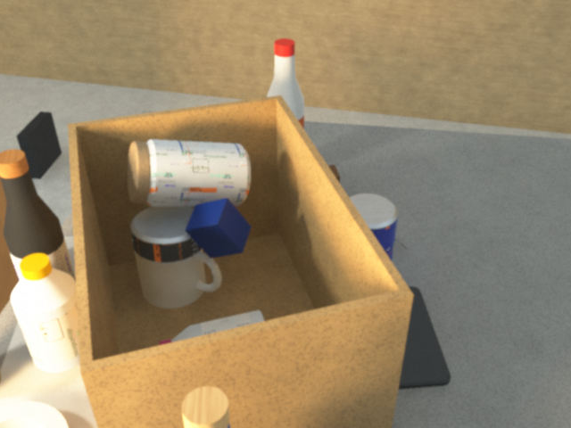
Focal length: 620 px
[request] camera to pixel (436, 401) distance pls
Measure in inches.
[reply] 26.7 inches.
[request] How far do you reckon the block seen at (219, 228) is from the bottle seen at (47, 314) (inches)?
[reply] 7.9 inches.
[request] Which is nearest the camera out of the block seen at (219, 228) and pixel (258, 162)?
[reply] The block seen at (219, 228).
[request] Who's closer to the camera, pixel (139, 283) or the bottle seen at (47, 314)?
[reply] The bottle seen at (47, 314).
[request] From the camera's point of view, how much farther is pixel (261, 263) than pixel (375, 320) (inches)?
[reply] 14.0 inches.
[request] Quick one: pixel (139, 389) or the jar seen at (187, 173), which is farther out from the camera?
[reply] The jar seen at (187, 173).
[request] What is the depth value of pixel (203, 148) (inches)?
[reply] 28.0 inches.
